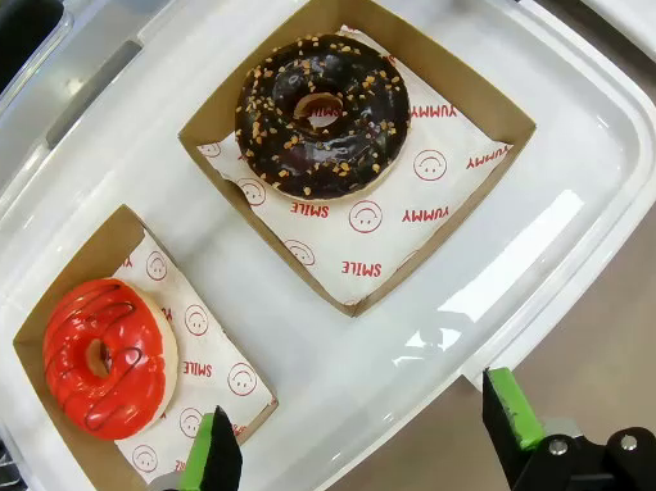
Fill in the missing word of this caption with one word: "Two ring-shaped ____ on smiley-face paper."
Donuts
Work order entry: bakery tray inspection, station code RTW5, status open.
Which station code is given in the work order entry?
RTW5
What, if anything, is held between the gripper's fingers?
Nothing
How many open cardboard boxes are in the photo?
Two
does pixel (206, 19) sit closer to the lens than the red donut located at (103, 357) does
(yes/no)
No
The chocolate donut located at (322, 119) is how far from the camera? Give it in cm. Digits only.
24.3
